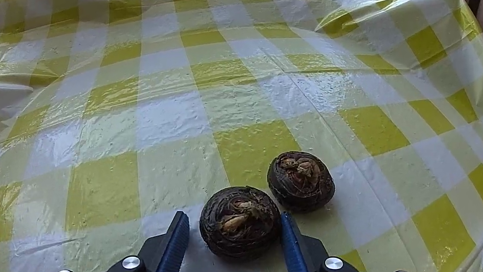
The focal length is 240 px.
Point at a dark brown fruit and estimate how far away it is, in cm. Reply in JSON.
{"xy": [240, 219], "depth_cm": 10.5}
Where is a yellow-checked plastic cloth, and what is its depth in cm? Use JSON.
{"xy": [135, 79], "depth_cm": 22.6}
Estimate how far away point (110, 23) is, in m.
0.301
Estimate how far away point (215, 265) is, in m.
0.114
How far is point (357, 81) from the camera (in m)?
0.236
